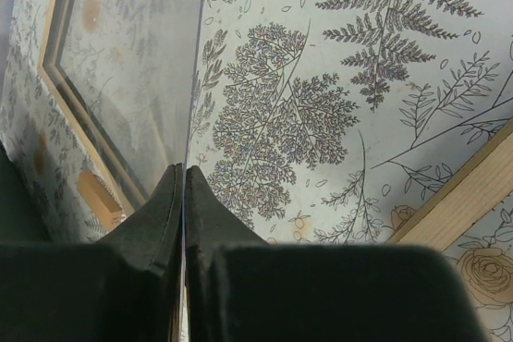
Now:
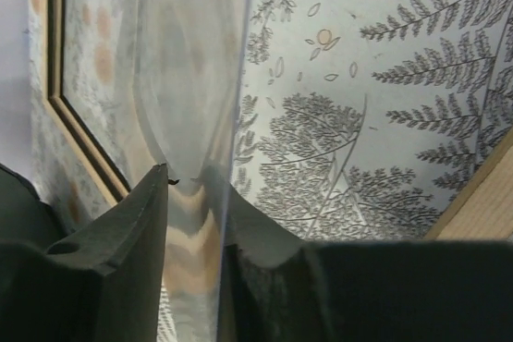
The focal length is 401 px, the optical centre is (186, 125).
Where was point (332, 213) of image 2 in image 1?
[277, 118]
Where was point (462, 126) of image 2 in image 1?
[371, 36]
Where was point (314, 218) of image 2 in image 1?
[263, 125]
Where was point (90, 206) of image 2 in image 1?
[57, 154]
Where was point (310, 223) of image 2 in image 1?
[259, 130]
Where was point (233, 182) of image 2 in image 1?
[199, 107]
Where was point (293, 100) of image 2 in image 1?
[256, 29]
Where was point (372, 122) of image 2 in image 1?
[313, 40]
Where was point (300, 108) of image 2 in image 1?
[261, 35]
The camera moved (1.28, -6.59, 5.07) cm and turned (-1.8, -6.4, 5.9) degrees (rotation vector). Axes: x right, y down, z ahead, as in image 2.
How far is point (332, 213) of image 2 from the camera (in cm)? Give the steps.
Same point in image 1: (277, 118)
Lens distortion: small
With the camera's turn undone = (277, 118) rotated by (1.8, 6.4, -5.9) degrees = (324, 93)
Disparity in y = 93 - 213 = -120 px
Pixels from centre = 93 - 125 = -32 px
Depth = (focal length * move down - pixels from centre * move ahead) / disparity = (401 * (-6.59) - (-32) * 5.07) / (-120) = (-2642.59 - (-162.24)) / (-120) = -2480.35 / (-120) = 20.7 cm
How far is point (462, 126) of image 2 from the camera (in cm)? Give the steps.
Same point in image 1: (371, 36)
Lens distortion: small
With the camera's turn undone = (371, 36) rotated by (1.8, 6.4, -5.9) degrees = (419, -5)
Disparity in y = -5 - 126 = -131 px
Pixels from centre = -5 - 125 = -130 px
Depth = (focal length * move down - pixels from centre * move ahead) / disparity = (401 * (-6.59) - (-130) * 5.07) / (-131) = (-2642.59 - (-659.1)) / (-131) = -1983.49 / (-131) = 15.1 cm
